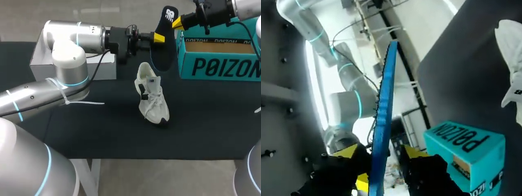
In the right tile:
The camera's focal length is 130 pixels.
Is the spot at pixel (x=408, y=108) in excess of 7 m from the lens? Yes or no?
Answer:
No
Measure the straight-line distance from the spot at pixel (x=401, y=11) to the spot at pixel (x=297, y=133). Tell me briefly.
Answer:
About 3.77 m.
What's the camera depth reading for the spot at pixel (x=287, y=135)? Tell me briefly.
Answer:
Somewhere near 2.07 m.
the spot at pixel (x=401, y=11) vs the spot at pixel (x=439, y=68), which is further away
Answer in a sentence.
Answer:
The spot at pixel (x=401, y=11) lies farther out.
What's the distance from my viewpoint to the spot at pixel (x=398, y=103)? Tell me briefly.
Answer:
Around 3.13 m.
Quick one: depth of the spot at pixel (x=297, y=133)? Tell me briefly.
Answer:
2.40 m or so.
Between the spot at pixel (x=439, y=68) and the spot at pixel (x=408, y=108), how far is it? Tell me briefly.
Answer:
approx 2.62 m
